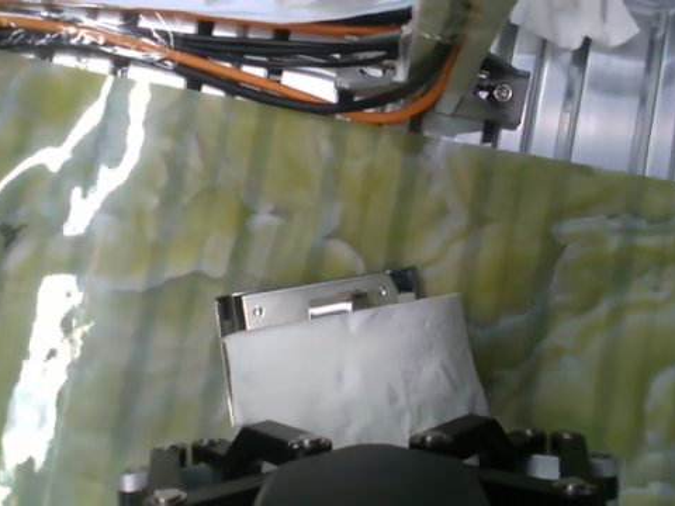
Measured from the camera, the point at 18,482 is 33.7cm away.
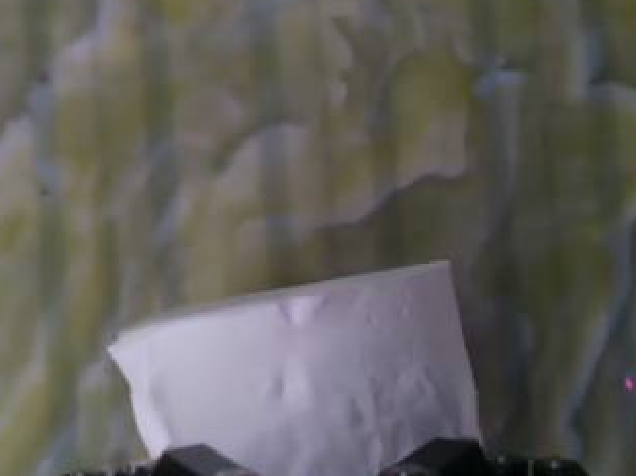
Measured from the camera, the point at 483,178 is 33.1cm away.
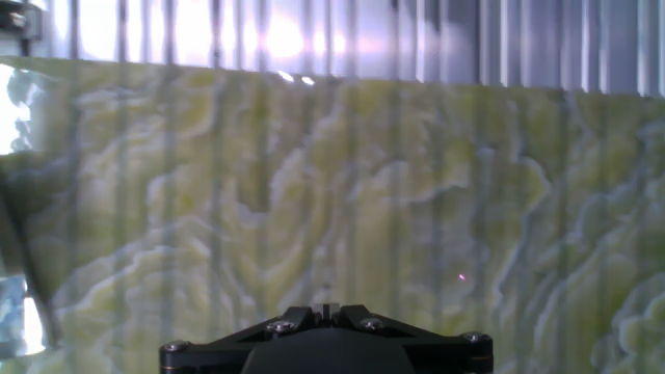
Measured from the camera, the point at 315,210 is 42.7cm away.
